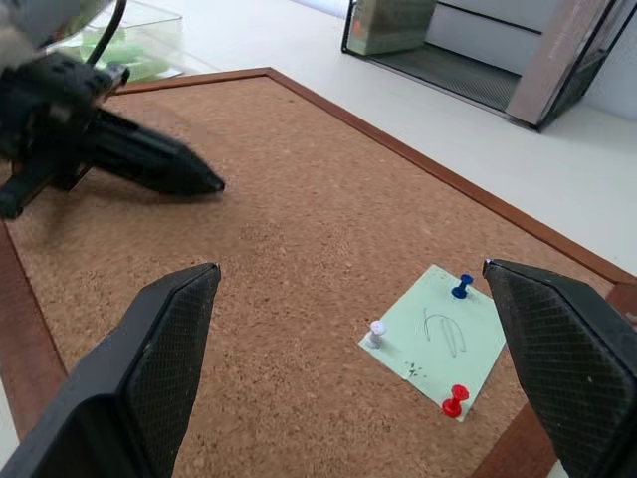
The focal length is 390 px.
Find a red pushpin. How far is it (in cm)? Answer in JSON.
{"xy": [455, 399], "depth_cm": 14.6}
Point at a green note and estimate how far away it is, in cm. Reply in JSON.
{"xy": [435, 338], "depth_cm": 17.4}
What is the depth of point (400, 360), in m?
0.163
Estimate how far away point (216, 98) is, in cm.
34.6
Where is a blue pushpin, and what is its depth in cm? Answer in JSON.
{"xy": [463, 287], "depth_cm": 19.5}
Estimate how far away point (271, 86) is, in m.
0.386
